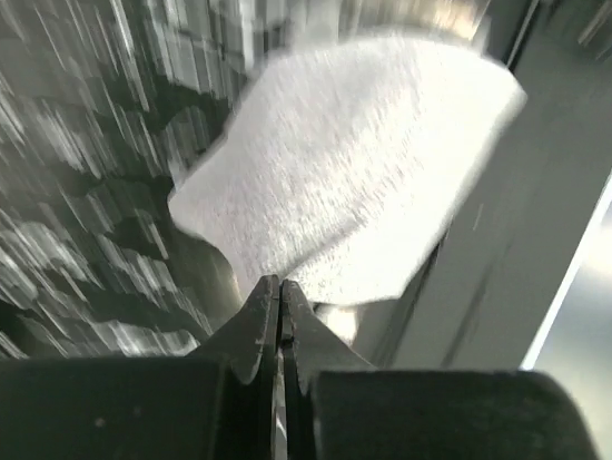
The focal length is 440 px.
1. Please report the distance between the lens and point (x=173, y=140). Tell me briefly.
About 0.367 meters from the camera.
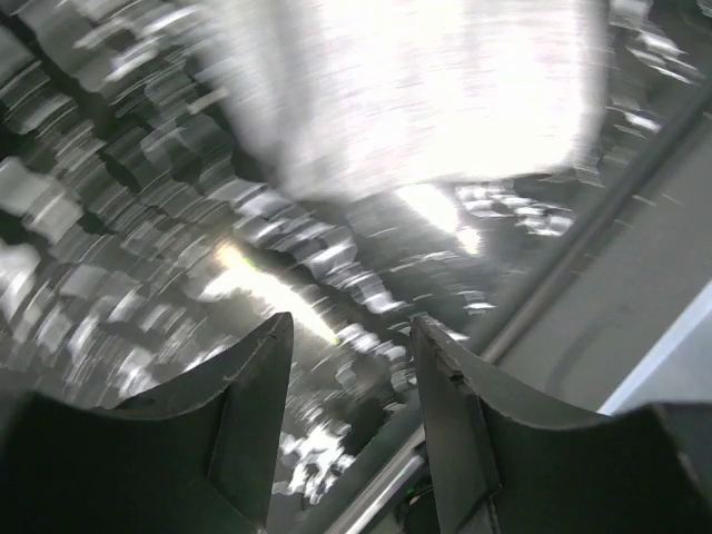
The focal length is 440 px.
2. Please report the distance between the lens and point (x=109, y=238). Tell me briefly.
About 0.284 meters from the camera.
